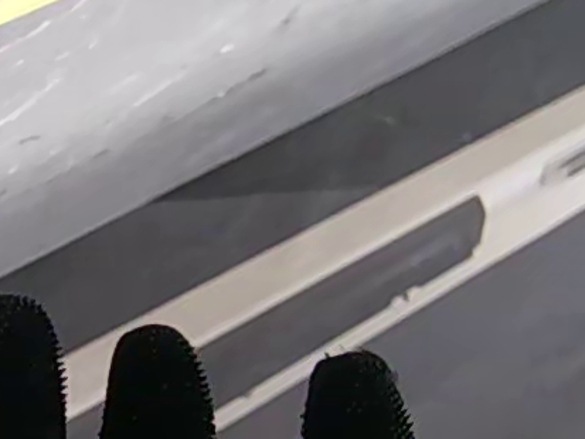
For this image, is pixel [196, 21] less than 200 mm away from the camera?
no

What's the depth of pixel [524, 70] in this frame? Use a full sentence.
Pixel [524, 70] has a depth from the camera of 767 mm.

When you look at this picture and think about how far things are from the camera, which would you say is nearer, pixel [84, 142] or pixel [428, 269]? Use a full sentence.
Of pixel [84, 142] and pixel [428, 269], nearest the camera position is pixel [84, 142].

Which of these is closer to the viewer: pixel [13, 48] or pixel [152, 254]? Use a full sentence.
Of pixel [152, 254] and pixel [13, 48], the one nearer the lens is pixel [13, 48].

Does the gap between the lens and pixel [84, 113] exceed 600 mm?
no

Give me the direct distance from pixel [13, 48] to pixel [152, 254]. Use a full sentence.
Between pixel [13, 48] and pixel [152, 254], the distance is 327 mm.

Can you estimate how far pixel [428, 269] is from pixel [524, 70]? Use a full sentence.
The direct distance between pixel [524, 70] and pixel [428, 269] works out to 219 mm.

